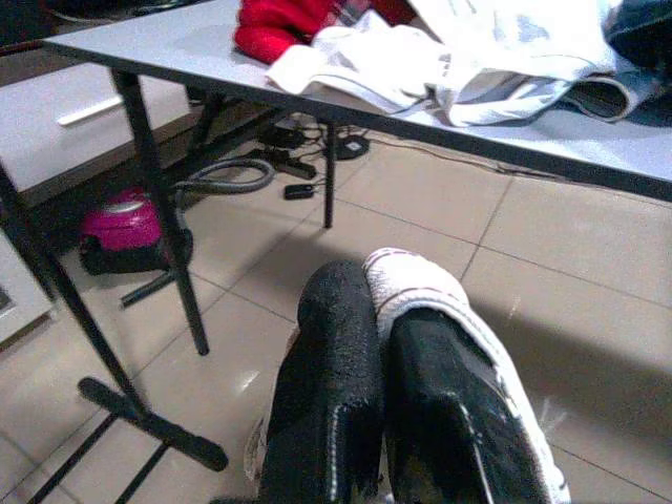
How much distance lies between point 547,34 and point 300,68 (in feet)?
0.714

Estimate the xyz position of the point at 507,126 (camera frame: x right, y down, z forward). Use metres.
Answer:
(0.139, -0.103, 0.353)

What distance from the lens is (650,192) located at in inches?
11.90

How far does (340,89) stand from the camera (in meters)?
0.373

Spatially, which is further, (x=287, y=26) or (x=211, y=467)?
(x=211, y=467)

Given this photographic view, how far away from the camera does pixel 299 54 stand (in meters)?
0.425

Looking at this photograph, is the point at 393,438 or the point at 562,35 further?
the point at 562,35

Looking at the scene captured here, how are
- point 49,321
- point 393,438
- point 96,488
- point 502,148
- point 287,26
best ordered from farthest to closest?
point 49,321 → point 96,488 → point 287,26 → point 502,148 → point 393,438

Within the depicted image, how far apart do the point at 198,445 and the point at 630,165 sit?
860 mm

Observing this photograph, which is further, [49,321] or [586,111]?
[49,321]

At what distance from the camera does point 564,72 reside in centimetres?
33.4

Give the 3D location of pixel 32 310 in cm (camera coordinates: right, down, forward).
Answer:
(-77.2, 15.0, 106.0)

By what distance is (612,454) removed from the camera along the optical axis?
868mm

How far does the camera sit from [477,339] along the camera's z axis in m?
0.070

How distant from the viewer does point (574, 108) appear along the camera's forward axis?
380 millimetres

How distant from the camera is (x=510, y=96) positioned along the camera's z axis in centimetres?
34.9

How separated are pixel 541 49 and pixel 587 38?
0.035 metres

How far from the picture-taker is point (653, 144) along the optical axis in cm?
33.2

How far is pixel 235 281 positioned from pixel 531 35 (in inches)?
41.08

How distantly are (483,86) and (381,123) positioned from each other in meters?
0.089

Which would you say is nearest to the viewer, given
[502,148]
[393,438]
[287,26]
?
[393,438]

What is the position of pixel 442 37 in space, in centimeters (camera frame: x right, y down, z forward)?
(10.2, -21.2, 42.2)

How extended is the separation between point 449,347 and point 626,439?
1079mm
